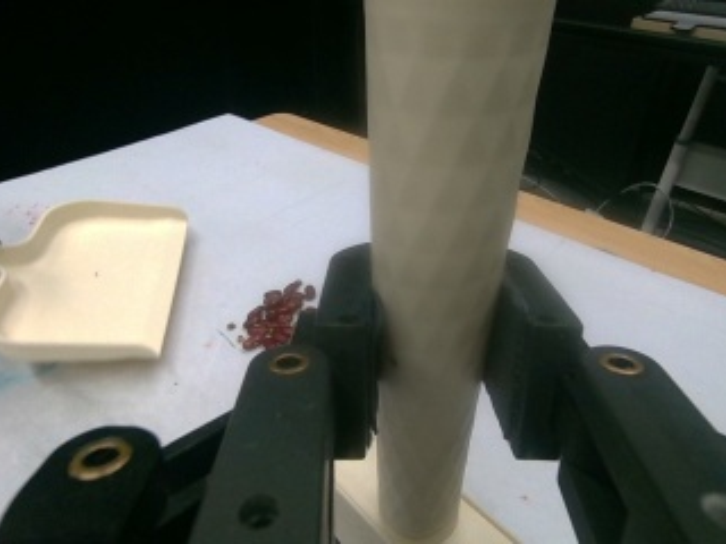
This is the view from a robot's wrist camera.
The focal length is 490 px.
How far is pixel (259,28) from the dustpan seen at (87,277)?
4.3 ft.
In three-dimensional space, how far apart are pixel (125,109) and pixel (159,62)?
0.5 ft.
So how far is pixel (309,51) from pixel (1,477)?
5.1 ft.
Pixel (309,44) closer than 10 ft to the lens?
Yes.
